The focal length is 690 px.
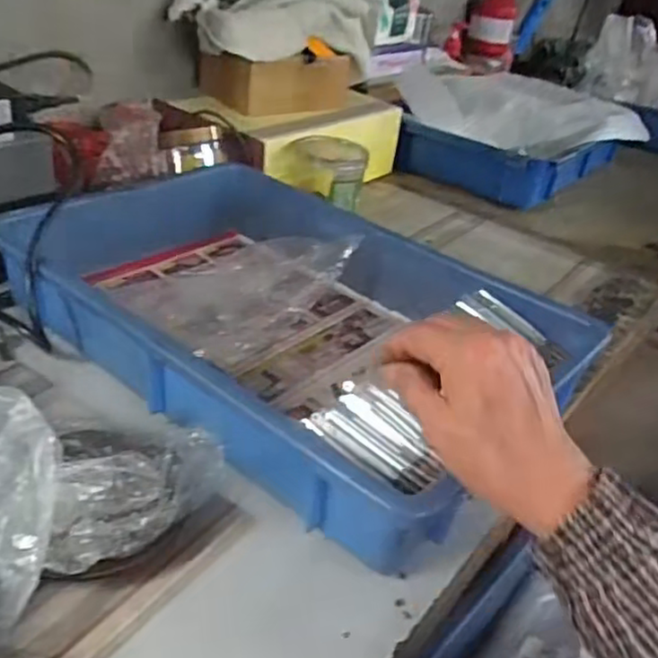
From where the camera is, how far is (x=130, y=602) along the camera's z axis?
374 mm

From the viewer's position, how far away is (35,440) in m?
0.381

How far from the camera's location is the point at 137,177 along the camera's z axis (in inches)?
27.79

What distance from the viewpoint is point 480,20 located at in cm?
141.2

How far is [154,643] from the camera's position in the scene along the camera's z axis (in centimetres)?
35.7

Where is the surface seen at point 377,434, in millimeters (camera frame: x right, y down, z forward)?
(31, 68, 446)

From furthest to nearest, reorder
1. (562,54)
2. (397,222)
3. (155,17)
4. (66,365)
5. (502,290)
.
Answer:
1. (562,54)
2. (397,222)
3. (155,17)
4. (502,290)
5. (66,365)

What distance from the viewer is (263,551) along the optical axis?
0.412m

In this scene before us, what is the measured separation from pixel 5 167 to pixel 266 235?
258 mm

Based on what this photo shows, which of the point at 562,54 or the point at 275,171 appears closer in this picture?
the point at 275,171

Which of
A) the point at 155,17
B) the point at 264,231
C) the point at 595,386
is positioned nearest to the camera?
the point at 595,386

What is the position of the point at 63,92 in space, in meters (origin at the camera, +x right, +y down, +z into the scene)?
(-0.287, -0.255, 0.746)

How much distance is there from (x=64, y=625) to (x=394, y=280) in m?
0.408

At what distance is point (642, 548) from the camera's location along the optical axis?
289 millimetres

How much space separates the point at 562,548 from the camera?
30.2 centimetres

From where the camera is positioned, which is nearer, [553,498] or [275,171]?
[553,498]

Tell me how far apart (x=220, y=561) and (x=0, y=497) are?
12.7 cm

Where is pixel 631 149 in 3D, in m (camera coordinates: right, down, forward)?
(0.550, -0.326, 1.256)

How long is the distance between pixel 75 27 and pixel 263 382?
1.570 feet

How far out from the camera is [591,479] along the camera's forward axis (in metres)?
0.309

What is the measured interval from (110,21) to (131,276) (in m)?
0.311

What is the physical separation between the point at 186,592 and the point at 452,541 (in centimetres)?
16.3

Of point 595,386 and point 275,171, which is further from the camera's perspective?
point 275,171
